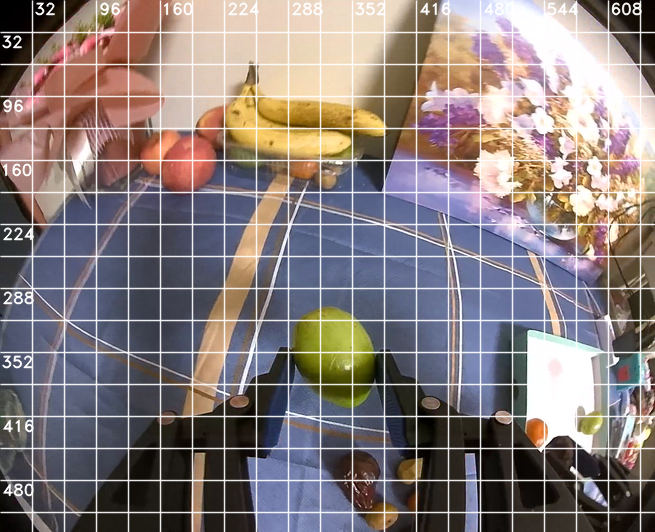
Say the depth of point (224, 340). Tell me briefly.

7.8 in or so.

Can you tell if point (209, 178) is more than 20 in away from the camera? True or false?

false

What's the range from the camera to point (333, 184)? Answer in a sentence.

It's 12.1 in away.

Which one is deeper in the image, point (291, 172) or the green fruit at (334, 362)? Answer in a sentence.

Point (291, 172) is more distant.

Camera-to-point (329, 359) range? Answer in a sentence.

I'd say 3.9 in.

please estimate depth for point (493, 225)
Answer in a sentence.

I'd say 13.1 in.

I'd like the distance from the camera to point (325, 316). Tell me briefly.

4.3 in, roughly.

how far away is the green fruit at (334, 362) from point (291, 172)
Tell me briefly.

About 11.2 in.

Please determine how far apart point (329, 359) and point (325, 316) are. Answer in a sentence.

That's roughly 0.8 in.

